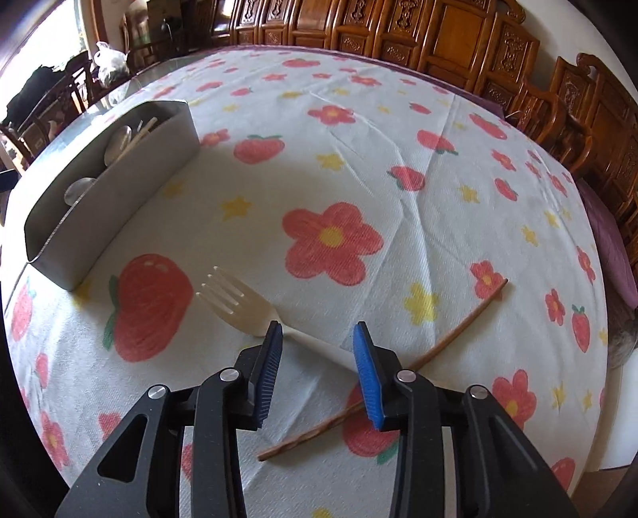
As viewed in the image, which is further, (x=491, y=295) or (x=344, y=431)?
(x=491, y=295)

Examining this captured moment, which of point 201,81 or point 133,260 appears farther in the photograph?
point 201,81

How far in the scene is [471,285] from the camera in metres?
0.152

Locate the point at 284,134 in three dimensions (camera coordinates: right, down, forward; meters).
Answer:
(-0.035, -0.139, 0.224)

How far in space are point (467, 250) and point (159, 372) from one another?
0.755 ft

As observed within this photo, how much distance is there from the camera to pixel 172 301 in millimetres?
138

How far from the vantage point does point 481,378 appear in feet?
0.395

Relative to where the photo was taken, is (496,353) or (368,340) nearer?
(368,340)

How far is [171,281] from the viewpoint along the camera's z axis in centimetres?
14.5

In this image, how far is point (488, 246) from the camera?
0.168m

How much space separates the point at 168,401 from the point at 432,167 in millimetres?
264

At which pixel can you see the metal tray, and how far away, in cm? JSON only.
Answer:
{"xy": [116, 187], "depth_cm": 14.0}

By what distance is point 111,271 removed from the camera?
14.5cm

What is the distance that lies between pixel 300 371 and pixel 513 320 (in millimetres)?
159

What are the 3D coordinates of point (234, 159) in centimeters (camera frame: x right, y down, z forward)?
(-7.7, -10.1, 20.3)

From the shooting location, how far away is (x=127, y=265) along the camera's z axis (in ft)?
0.487

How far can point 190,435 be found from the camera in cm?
10.1

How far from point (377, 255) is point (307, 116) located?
0.195 meters

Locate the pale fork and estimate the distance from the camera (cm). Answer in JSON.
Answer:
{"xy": [255, 309], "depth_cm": 13.3}
